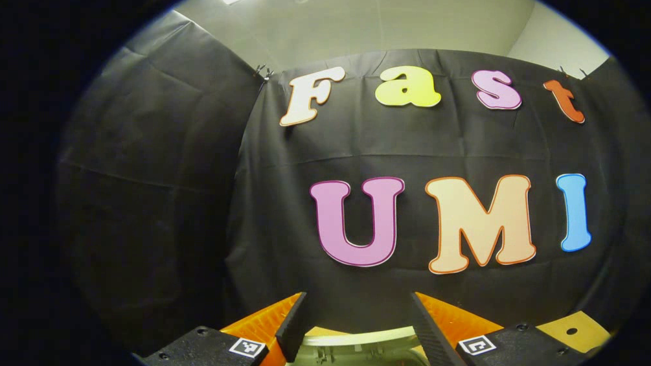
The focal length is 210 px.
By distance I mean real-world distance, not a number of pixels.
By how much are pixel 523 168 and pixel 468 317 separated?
0.607 m

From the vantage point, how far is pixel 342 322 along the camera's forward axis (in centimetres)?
58.9

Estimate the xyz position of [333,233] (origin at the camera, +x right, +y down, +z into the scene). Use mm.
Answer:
(23, 172, 605)

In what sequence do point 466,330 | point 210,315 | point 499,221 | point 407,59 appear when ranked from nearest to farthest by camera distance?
point 466,330, point 499,221, point 210,315, point 407,59

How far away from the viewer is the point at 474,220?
1.433 feet

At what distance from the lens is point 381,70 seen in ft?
2.255

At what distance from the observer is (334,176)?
63.8 centimetres

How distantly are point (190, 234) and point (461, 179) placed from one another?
2.801 ft

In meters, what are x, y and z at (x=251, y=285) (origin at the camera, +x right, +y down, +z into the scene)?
(-0.315, 0.447, 0.692)

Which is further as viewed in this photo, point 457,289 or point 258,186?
point 258,186

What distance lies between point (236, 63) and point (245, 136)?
1.327 feet

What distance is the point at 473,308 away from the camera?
1.273ft

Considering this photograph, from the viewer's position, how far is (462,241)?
440 mm

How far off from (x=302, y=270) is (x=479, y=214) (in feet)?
1.968

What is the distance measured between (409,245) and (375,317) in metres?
0.317

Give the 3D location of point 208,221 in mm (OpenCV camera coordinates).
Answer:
(-426, 142, 646)

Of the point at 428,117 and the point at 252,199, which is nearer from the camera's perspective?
the point at 428,117

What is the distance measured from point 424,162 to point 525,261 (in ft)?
1.517

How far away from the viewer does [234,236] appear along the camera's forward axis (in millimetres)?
736

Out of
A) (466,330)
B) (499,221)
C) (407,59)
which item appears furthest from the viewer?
(407,59)

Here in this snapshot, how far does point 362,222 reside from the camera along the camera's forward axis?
57.6 cm

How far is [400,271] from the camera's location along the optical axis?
1.653 feet

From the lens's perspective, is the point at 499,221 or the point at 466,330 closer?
the point at 466,330
